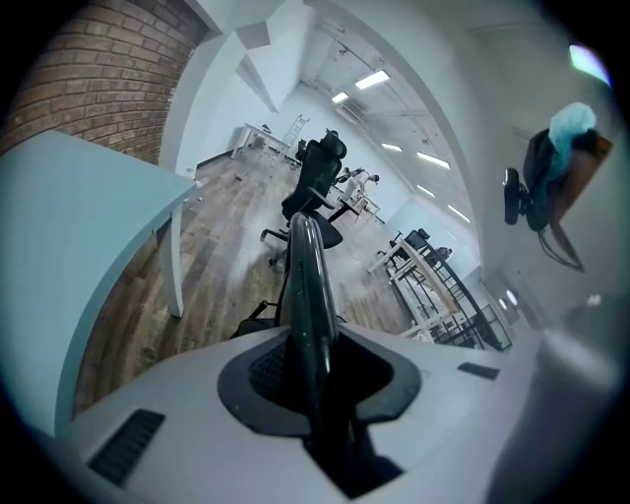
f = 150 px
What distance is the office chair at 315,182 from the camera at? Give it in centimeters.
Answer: It's roughly 127.1 cm from the lens.
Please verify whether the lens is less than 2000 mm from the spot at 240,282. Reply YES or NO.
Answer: YES
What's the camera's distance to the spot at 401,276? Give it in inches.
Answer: That's 108.7 in.
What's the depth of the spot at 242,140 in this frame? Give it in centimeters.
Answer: Roughly 290.5 cm from the viewpoint.
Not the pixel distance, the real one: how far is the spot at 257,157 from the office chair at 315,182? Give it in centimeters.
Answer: I get 353.9 cm.
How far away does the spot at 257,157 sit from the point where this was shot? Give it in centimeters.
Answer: Around 364.9 cm.
